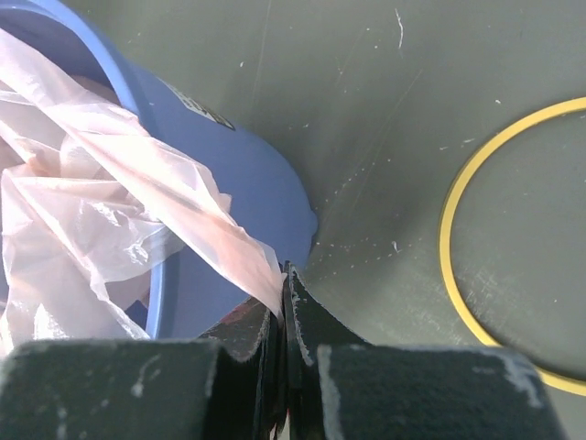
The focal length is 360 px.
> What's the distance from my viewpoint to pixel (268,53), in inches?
16.1 in
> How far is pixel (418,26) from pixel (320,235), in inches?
9.1 in
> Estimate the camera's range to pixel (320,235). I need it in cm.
39.3 cm
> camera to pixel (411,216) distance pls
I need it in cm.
35.8 cm
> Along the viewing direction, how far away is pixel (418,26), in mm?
351 mm
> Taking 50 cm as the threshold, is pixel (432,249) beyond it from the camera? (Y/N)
N
